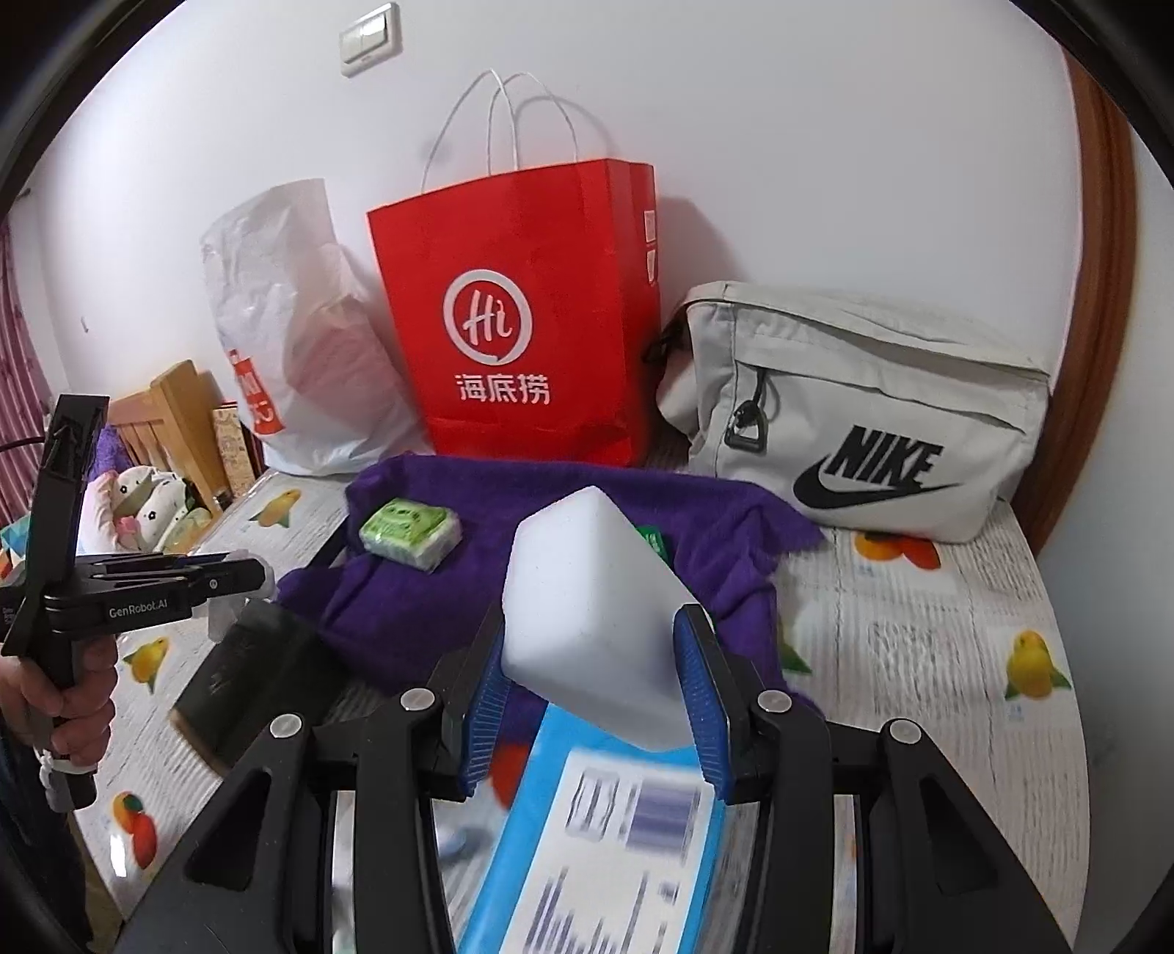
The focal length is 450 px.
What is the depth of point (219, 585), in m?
0.180
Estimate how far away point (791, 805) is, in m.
0.048
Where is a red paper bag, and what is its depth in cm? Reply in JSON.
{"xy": [523, 293], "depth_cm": 31.9}
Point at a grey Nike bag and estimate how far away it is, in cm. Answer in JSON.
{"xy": [878, 415], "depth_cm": 27.5}
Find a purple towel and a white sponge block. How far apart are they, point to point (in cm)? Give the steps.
Purple towel: at (389, 617), depth: about 30.1 cm
White sponge block: at (593, 601), depth: about 9.5 cm
Difference across the image: about 16.6 cm
Depth difference = 30.1 - 9.5 = 20.6 cm
Straight-line distance = sqrt(difference across the image^2 + depth difference^2) = sqrt(16.6^2 + 20.6^2) = 26.5 cm
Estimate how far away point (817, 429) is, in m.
0.296
